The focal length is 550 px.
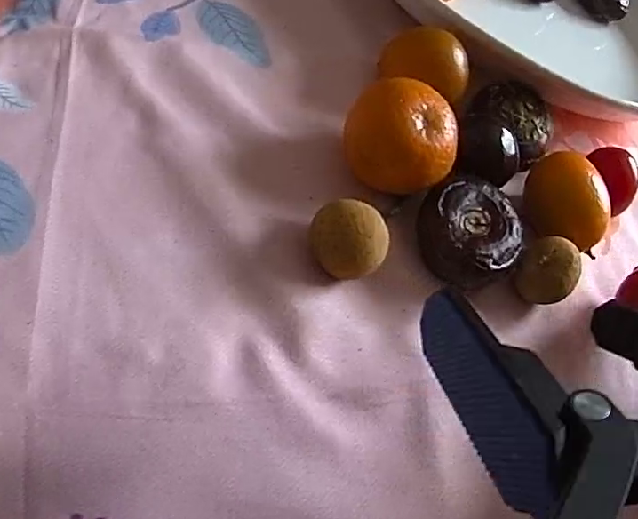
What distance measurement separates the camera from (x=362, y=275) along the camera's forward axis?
0.17 m

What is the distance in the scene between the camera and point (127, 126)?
0.18 m

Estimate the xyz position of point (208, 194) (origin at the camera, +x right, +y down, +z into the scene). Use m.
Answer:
(-0.036, -0.021, 0.176)

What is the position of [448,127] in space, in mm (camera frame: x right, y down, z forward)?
(45, -43, 181)

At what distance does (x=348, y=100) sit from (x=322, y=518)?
6.15 inches

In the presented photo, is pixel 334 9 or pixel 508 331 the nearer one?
pixel 508 331

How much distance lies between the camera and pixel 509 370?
9.2 centimetres

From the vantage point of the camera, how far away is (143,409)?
0.456 ft

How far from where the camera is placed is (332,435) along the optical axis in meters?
0.15

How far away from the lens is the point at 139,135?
179 millimetres

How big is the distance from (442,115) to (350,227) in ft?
0.17

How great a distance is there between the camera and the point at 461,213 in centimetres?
18.2

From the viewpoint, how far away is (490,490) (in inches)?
6.07

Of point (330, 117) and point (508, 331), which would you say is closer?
point (508, 331)

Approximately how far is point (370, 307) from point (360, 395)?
0.03 m

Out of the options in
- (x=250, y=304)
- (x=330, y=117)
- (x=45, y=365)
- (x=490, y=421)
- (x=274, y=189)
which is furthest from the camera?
(x=330, y=117)

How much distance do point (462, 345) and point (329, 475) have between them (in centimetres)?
6.2
